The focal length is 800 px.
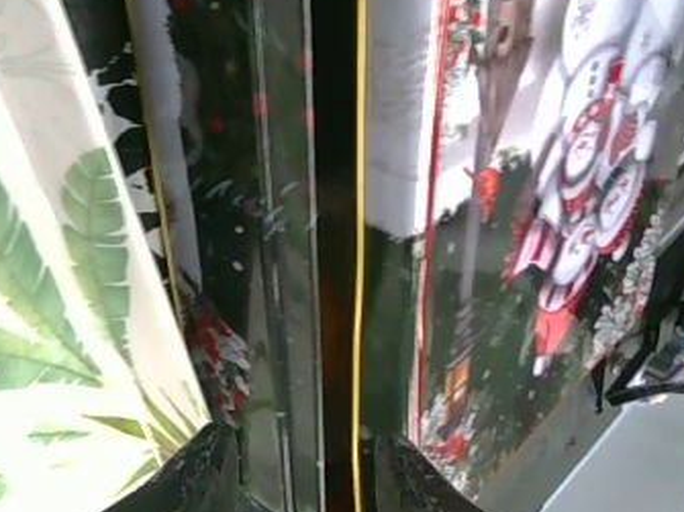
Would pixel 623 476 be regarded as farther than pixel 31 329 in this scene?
Yes

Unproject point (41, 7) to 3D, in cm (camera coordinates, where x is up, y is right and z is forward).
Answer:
(4.3, -5.3, 14.2)

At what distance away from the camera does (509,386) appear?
227 millimetres

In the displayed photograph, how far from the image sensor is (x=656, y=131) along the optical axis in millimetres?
249

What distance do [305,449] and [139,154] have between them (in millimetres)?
81

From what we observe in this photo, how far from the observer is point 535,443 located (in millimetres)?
427

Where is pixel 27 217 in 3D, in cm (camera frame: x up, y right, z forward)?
(0.8, -6.6, 16.7)

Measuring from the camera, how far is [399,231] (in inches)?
6.07

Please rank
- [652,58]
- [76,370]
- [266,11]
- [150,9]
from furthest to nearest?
1. [652,58]
2. [76,370]
3. [150,9]
4. [266,11]

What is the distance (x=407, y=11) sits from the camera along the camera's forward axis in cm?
13.5

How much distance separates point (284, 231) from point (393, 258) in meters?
0.023

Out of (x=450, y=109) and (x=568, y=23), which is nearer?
(x=450, y=109)

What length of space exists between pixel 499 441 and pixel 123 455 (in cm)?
10.9

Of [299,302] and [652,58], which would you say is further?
[652,58]

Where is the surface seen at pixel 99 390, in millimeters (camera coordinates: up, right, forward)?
(-34, -61, 197)

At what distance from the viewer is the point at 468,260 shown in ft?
0.580

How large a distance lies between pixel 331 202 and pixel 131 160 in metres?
0.059

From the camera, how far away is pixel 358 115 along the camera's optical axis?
145 millimetres

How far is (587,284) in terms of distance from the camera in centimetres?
25.0

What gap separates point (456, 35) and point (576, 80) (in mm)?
59

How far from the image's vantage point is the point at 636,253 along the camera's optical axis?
277mm

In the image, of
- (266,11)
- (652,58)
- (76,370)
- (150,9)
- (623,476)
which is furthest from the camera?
(623,476)

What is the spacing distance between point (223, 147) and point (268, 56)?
0.088 ft
